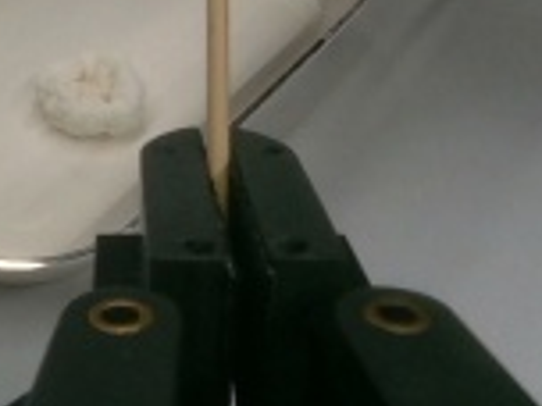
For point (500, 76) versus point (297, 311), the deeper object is point (500, 76).
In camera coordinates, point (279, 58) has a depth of 0.21 m.
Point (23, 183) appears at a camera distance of 0.16 m.
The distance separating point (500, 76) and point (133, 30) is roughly 0.10 m.
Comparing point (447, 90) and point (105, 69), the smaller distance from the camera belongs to point (105, 69).
